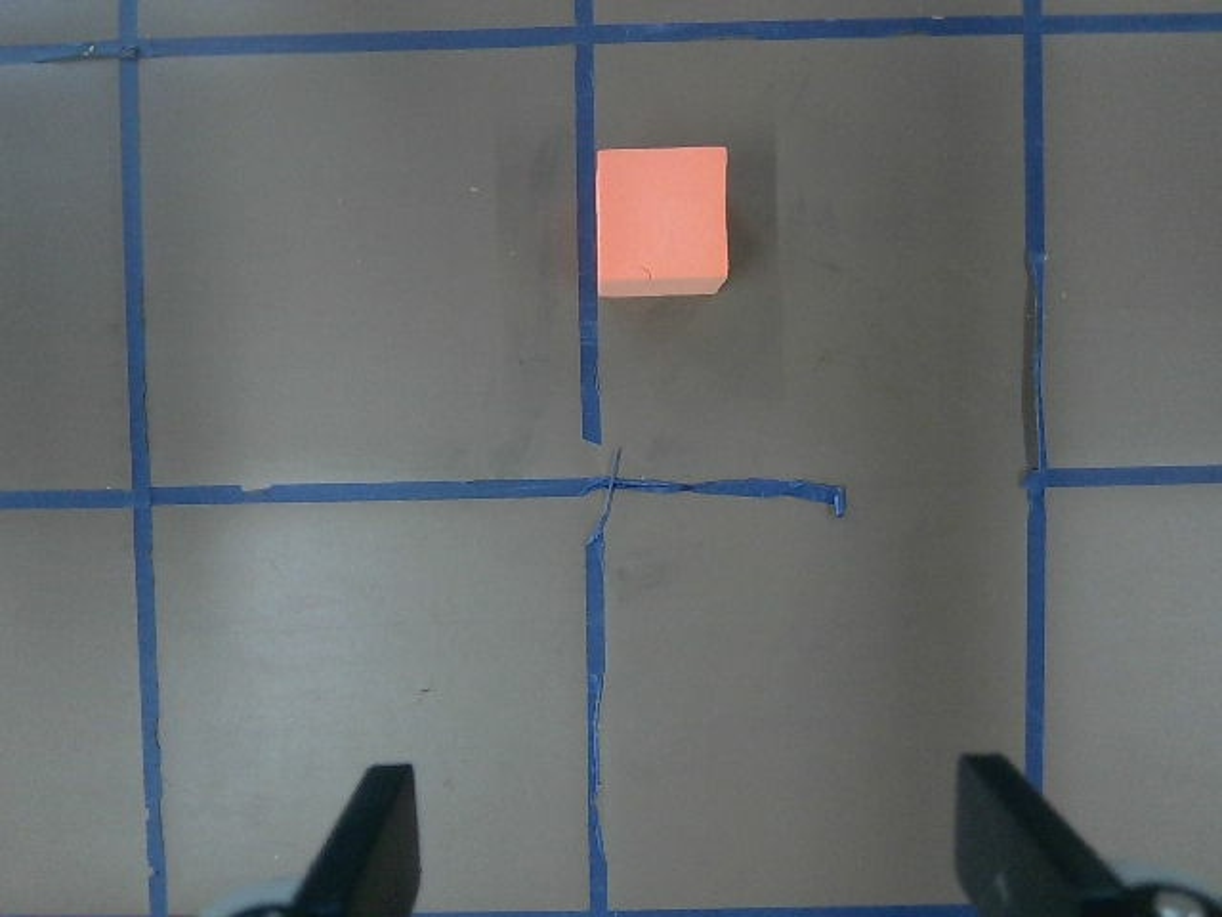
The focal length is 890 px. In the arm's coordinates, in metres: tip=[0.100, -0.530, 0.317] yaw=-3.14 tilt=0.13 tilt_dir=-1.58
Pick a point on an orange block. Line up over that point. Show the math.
Orange block: pixel (663, 247)
Going straight down, the gripper lands at: (642, 581)
Gap right in the picture: about 0.012 m
Gap up in the picture: about 0.163 m
Picture right, in the arm's axes = (cos(yaw), sin(yaw)) = (cos(-3.14), sin(-3.14)) = (-1.000, -0.002)
Picture up, in the arm's axes = (-sin(yaw), cos(yaw)) = (0.002, -1.000)
Move = gap right * picture right + gap up * picture up = 0.012 * (-1.000, -0.002) + 0.163 * (0.002, -1.000) = (-0.012, -0.163) m
Target = tip + move = (0.100, -0.530) + (-0.012, -0.163) = (0.088, -0.693) m
Length of the move = sqrt((-0.012)^2 + (-0.163)^2) = 0.163 m
Lined up before the move (within 0.02 m)? 0.163 >= 0.02, so no
